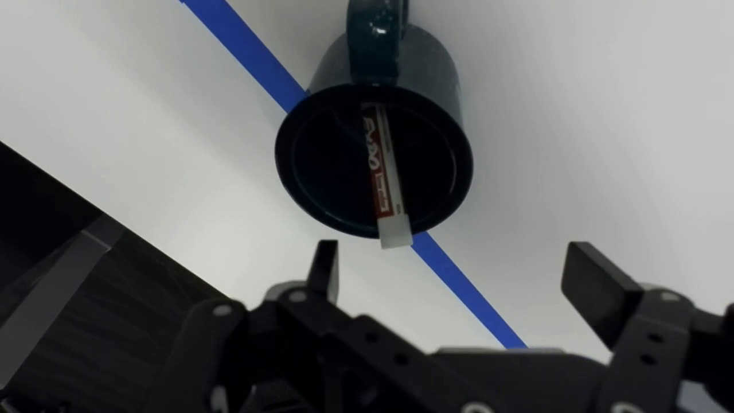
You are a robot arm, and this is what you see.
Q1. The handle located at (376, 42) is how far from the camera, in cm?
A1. 19

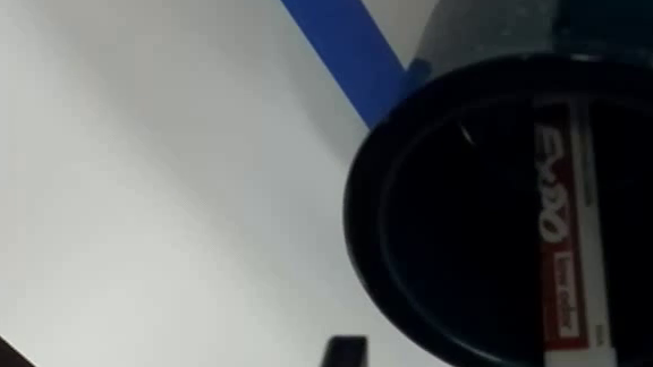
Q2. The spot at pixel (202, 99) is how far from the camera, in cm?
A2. 31

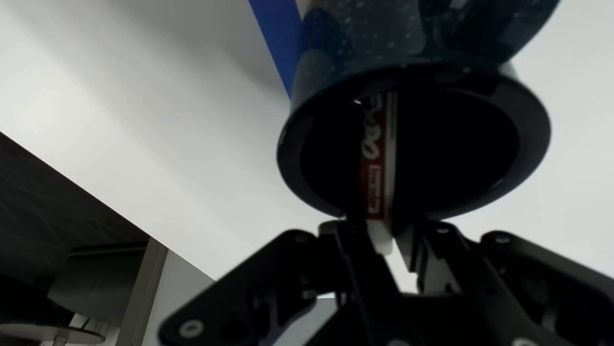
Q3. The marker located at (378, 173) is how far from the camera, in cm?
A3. 16

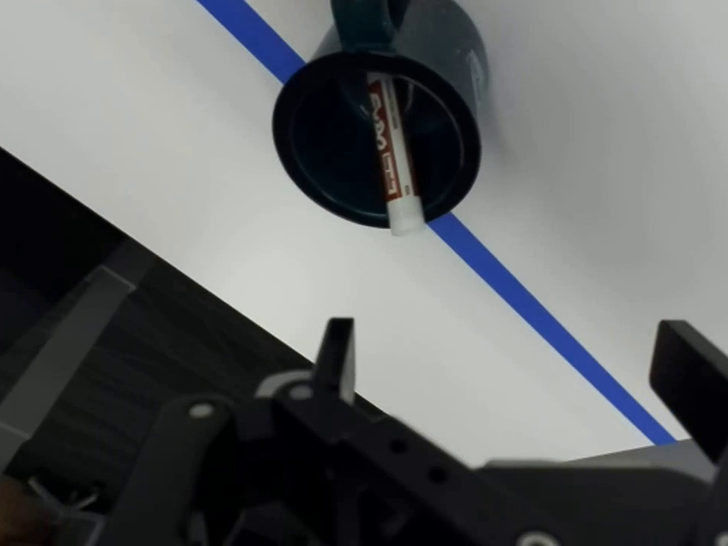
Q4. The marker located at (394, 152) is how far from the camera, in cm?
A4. 29

